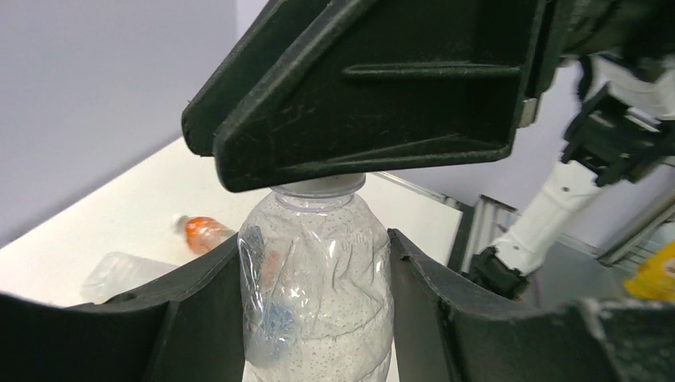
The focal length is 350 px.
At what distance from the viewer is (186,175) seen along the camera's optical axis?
77.1 cm

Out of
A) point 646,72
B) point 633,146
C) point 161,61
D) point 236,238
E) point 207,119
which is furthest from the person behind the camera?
point 161,61

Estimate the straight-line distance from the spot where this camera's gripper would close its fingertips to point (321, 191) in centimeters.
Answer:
5.2

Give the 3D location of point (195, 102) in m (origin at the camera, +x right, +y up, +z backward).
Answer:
(-0.039, 0.026, -0.096)

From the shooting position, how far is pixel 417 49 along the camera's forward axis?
8.1 cm

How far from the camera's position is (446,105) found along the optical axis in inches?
3.55

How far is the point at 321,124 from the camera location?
77 millimetres

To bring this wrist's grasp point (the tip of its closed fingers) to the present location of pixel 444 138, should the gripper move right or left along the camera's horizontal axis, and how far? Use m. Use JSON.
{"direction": "right", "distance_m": 0.035}

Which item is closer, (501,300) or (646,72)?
(501,300)

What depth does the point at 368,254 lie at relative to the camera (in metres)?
0.110

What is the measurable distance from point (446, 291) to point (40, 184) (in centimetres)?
75.8

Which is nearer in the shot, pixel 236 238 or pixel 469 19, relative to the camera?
pixel 469 19

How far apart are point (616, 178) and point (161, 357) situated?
47.8cm

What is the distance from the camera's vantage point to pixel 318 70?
7.2 cm

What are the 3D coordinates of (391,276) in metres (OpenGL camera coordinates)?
(0.020, -0.030, -0.126)

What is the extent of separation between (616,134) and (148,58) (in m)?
0.788

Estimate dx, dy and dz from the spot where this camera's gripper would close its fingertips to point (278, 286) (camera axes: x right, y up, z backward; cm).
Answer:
(-1.2, -1.1, 4.4)

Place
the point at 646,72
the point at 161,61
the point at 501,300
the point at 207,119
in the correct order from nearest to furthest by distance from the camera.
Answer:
the point at 501,300, the point at 207,119, the point at 646,72, the point at 161,61

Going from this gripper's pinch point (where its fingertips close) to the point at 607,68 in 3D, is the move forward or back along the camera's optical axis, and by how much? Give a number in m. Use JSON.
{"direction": "forward", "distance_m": 0.090}

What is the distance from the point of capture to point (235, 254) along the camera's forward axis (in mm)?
110

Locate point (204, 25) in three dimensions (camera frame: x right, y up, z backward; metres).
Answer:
(-0.303, 0.393, -0.793)

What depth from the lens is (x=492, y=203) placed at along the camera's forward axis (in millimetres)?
865

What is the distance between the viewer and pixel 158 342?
6.3 cm

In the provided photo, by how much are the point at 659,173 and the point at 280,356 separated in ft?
2.800

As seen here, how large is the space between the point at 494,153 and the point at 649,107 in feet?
1.094

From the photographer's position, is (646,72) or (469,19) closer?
(469,19)

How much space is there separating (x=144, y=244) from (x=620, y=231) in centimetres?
98.0
